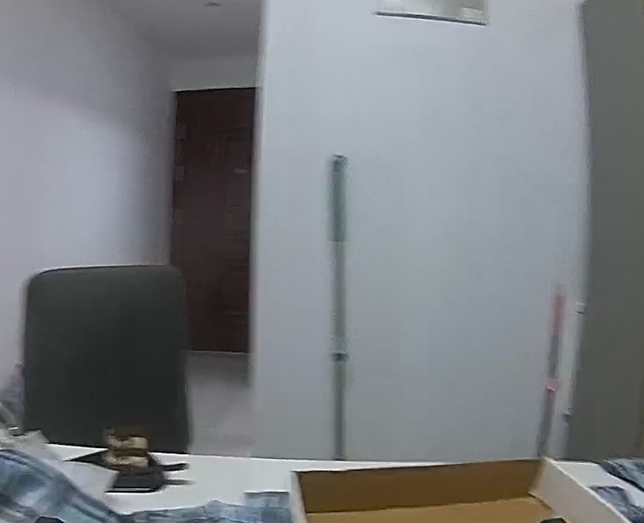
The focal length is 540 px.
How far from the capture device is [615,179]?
1.232 meters

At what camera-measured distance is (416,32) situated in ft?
4.821

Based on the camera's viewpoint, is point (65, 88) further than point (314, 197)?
Yes

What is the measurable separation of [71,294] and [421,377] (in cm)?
97.0

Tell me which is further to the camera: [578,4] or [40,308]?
[578,4]

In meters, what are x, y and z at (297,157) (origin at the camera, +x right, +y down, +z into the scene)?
(-0.067, -0.298, 1.506)

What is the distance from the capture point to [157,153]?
4.031 m

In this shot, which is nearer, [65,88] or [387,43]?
[387,43]

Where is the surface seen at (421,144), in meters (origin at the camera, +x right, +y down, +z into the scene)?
(0.280, -0.337, 1.477)

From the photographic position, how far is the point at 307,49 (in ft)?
4.909

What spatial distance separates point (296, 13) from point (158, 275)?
0.926 m

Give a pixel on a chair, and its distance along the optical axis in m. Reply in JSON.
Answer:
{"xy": [108, 355], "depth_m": 1.044}

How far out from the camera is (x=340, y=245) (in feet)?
4.896

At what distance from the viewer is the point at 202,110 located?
4.238 meters

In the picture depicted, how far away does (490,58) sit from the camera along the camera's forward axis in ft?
4.764

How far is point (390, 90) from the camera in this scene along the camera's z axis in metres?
1.482

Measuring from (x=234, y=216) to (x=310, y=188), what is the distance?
9.100 ft

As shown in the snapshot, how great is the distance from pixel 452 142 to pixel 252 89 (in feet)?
10.041
